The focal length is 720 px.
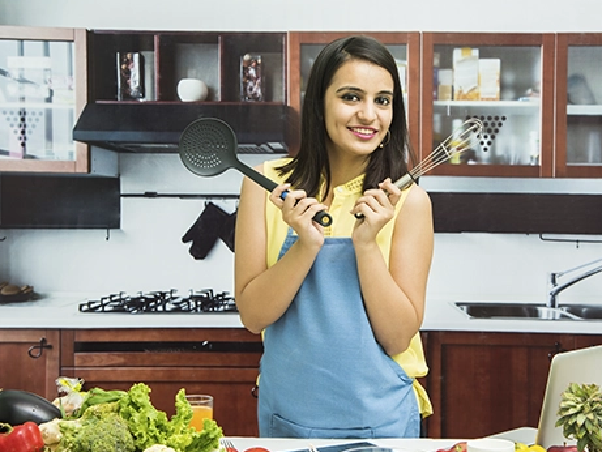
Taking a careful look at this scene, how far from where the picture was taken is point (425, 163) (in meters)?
2.61

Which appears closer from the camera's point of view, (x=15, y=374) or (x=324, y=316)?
(x=324, y=316)

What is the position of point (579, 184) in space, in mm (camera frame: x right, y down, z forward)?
(1036, -153, 2639)

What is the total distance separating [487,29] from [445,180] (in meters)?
0.57

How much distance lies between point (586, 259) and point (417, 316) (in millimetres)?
1590

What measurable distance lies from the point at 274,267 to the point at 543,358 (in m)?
1.35

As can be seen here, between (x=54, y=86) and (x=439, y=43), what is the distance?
140 cm

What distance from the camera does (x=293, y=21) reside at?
265cm

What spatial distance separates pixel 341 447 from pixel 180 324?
1.30m

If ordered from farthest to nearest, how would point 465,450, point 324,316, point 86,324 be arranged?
1. point 86,324
2. point 324,316
3. point 465,450

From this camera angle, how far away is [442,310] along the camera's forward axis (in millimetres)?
2609

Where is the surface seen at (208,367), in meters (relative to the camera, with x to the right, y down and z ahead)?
(-0.31, 0.48, 2.45)

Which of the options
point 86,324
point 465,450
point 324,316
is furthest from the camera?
point 86,324

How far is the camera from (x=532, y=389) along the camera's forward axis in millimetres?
2390

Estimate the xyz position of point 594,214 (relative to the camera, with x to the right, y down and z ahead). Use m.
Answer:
(1.13, -0.04, 2.73)

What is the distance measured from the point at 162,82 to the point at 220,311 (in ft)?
2.79

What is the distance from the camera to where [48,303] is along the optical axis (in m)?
2.71

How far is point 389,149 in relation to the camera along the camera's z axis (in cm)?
156

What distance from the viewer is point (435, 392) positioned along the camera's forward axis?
2423mm

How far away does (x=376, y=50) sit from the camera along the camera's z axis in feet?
4.88

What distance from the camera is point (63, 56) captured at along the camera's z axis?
2649mm

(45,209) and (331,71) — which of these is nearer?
(331,71)
